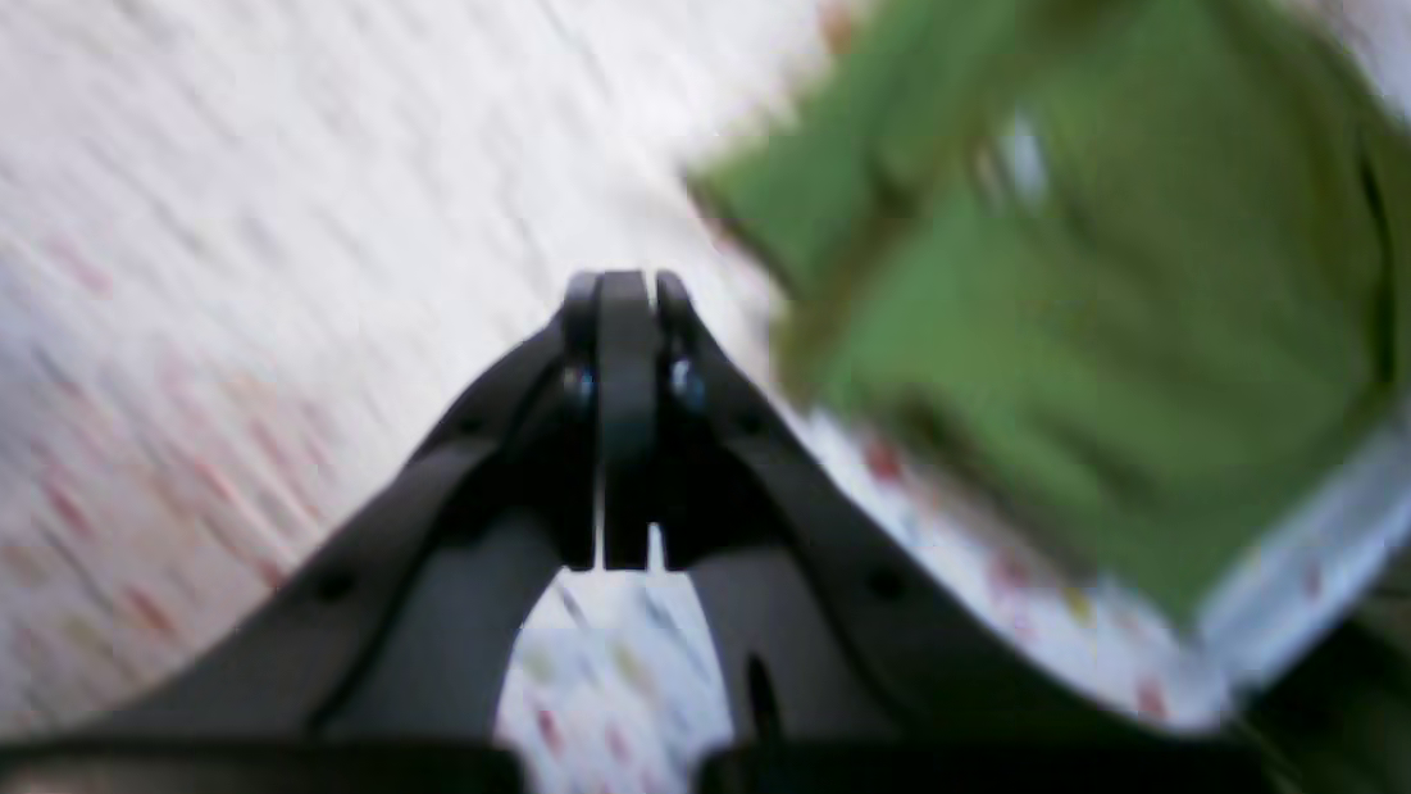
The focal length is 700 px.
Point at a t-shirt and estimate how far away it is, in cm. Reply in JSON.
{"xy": [1119, 313], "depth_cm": 22.5}
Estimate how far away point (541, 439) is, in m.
0.091
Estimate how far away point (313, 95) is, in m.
0.268
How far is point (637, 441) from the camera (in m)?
0.094
